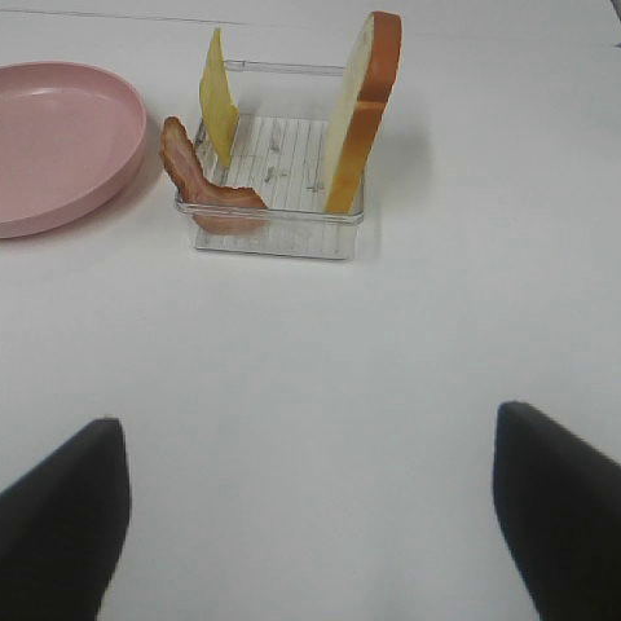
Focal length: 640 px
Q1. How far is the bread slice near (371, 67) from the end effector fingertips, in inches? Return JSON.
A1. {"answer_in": 13.5}

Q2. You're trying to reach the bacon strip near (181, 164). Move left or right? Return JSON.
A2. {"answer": "left"}

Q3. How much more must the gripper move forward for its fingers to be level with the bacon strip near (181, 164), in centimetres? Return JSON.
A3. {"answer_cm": 34.4}

